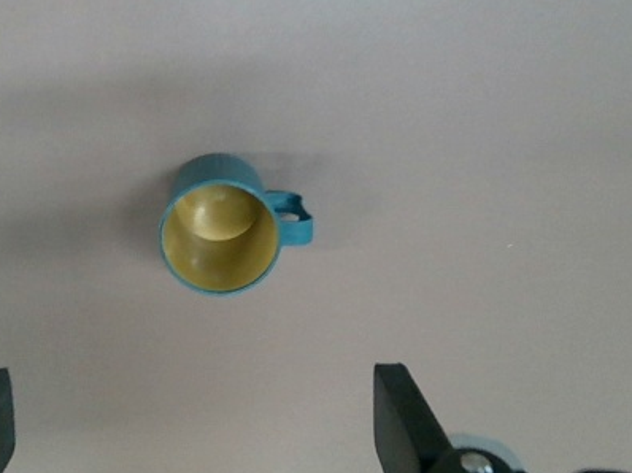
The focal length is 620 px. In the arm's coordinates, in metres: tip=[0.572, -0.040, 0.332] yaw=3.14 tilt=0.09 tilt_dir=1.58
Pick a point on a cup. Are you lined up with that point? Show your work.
Cup: at (224, 226)
Going straight down, the gripper lands at: (215, 143)
Error right in the image ≈ 0.006 m
Error up in the image ≈ -0.067 m
Image right, in the arm's axes = (cos(yaw), sin(yaw)) = (cos(3.14), sin(3.14)) = (-1.000, 0.002)
Image up, in the arm's axes = (-sin(yaw), cos(yaw)) = (-0.002, -1.000)
Move = error right * image right + error up * image up = 0.006 * (-1.000, 0.002) + (-0.067) * (-0.002, -1.000) = (-0.006, 0.067) m
Goal = tip + move = (0.572, -0.040) + (-0.006, 0.067) = (0.566, 0.027) m
Distance to move = sqrt((-0.006)^2 + 0.067^2) = 0.067 m
Lined up (within 0.02 m)? 0.067 >= 0.02, so no
